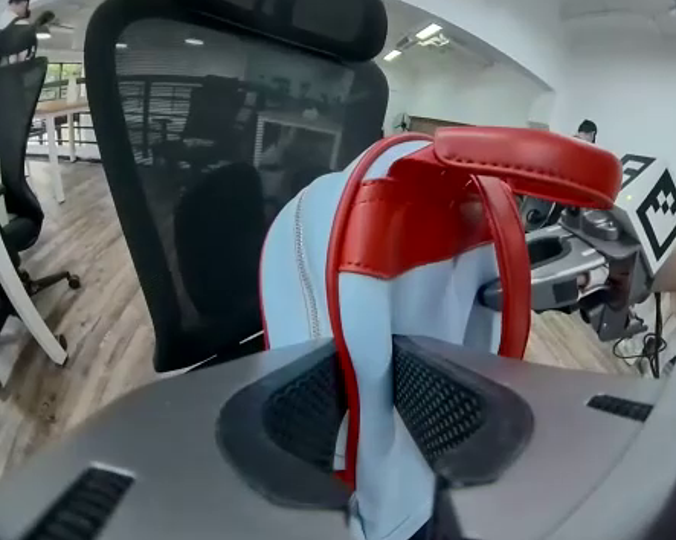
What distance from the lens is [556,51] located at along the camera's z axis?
1260 mm

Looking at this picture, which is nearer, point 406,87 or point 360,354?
point 360,354

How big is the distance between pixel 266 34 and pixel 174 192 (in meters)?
0.263

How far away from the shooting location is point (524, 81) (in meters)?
2.018

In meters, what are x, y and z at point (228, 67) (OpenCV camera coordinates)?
(-0.161, -0.258, 0.226)

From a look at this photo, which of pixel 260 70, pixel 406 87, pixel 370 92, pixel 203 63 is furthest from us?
pixel 406 87

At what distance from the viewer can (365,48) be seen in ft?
0.969

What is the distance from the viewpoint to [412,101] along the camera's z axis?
186.36 inches

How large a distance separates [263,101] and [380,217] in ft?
1.016

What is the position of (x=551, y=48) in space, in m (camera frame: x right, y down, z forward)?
(2.610, -2.675, 1.250)

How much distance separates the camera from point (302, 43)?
264 millimetres

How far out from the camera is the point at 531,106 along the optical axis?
205.0cm

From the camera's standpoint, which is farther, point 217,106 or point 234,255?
point 234,255

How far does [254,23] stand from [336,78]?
16.9 centimetres

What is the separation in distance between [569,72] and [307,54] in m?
4.024

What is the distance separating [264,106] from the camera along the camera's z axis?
0.281 metres

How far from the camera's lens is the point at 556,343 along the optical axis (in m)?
1.042

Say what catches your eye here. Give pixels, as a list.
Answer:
- strap (528, 167)
